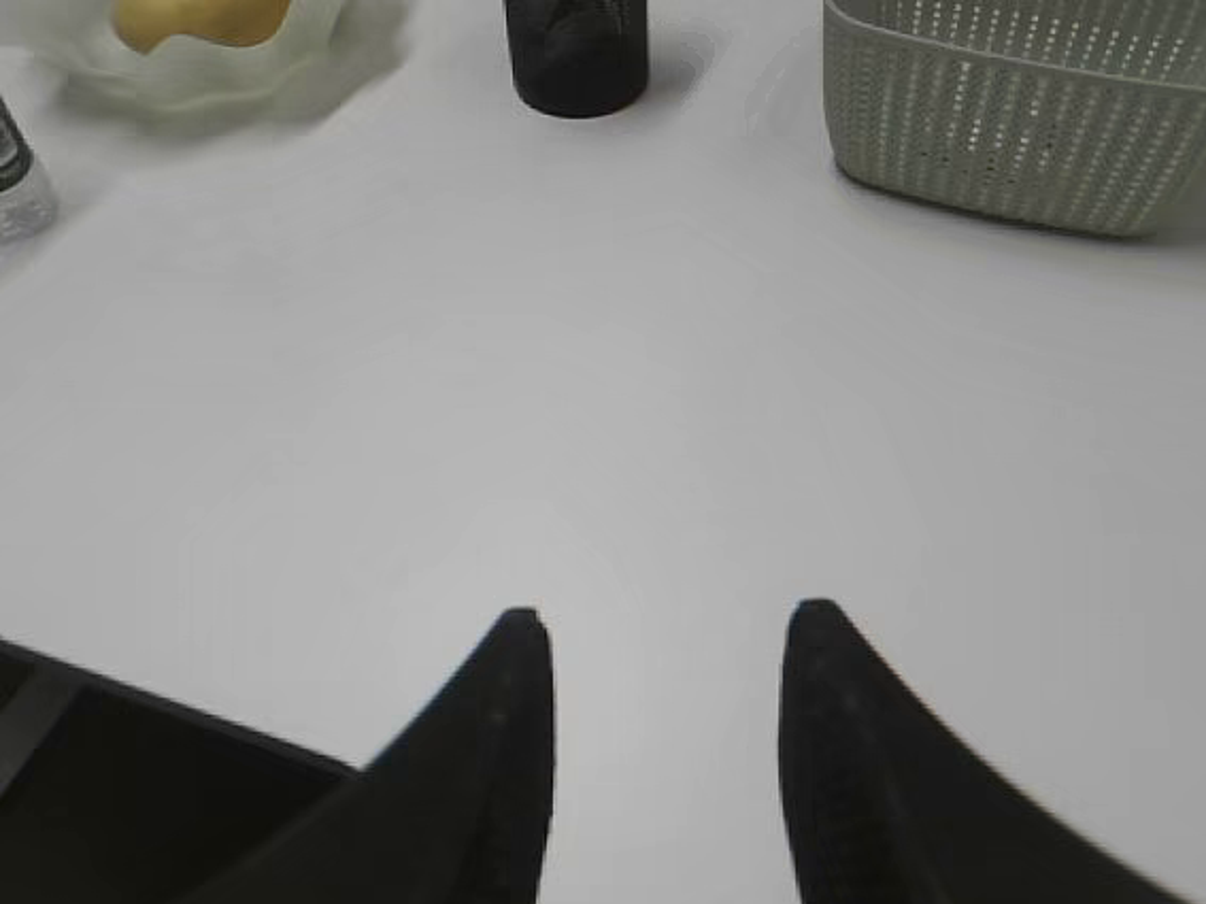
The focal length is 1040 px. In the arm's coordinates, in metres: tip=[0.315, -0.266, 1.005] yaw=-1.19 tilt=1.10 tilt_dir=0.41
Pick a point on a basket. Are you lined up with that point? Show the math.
Basket: at (1043, 105)
Spot straight below the gripper: below the image
Gap right in the image ≈ 0.159 m
Gap up in the image ≈ 0.348 m
Image right, in the arm's axes = (cos(yaw), sin(yaw)) = (cos(-1.19), sin(-1.19)) = (0.372, -0.928)
Image up, in the arm's axes = (-sin(yaw), cos(yaw)) = (0.928, 0.372)
Move = gap right × image right + gap up × image up = 0.159 × (0.372, -0.928) + 0.348 × (0.928, 0.372) = (0.382, -0.018) m
Target = tip + move = (0.315, -0.266) + (0.382, -0.018) = (0.697, -0.284) m
Distance to move = √(0.382² + (-0.018)²) = 0.382 m
Lined up (within 0.02 m)? 0.382 ≥ 0.02, so no
